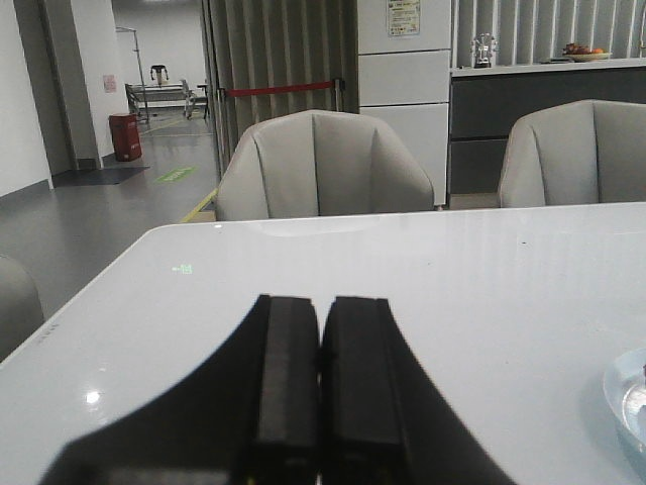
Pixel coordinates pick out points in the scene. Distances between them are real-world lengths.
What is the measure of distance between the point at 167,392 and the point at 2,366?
540 millimetres

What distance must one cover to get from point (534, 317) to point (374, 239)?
0.303 metres

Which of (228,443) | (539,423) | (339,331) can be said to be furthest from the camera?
(539,423)

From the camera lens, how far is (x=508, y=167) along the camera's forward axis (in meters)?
1.021

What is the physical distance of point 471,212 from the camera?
88.2 cm

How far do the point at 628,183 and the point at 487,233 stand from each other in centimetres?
49.3

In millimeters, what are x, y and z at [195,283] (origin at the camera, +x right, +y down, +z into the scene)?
(-174, 86, 670)

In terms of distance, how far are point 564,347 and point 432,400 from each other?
45.1cm

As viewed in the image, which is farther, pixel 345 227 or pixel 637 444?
pixel 345 227

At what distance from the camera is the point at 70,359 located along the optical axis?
0.511 meters

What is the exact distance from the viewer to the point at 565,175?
1065 millimetres

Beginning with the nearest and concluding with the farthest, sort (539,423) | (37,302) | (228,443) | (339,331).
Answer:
(228,443) → (339,331) → (539,423) → (37,302)

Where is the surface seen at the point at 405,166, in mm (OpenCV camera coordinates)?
(183, -121, 1113)

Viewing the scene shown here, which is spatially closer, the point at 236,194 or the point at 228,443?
the point at 228,443

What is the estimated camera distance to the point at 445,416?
0.078m

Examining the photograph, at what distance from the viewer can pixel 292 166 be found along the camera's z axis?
3.836ft

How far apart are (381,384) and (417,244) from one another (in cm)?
68.5

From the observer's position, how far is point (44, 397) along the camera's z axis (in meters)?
0.452

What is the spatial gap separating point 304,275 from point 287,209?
507mm

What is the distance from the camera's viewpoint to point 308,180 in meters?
1.186

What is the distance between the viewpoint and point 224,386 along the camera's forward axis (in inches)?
3.18

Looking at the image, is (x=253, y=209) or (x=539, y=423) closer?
(x=539, y=423)

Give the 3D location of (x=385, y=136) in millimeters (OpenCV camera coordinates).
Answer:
(143, -194, 1154)
